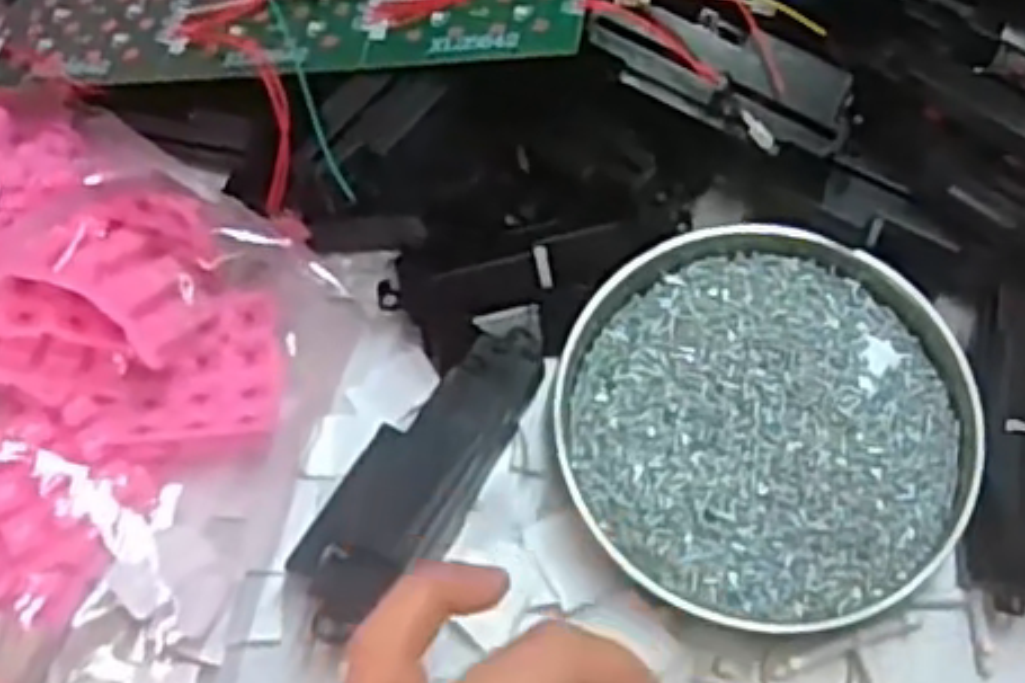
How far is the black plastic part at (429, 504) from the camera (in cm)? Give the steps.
Edges: (533, 330), (312, 625)
Real size ≈ 11.5 cm
Size in the image = √((533 − 312)² + (625 − 330)²) = 369 px
Focal length ≈ 1280 px
Depth = focal length × real size / size in the image = 1280 × 11.5 / 369 = 39.9 cm
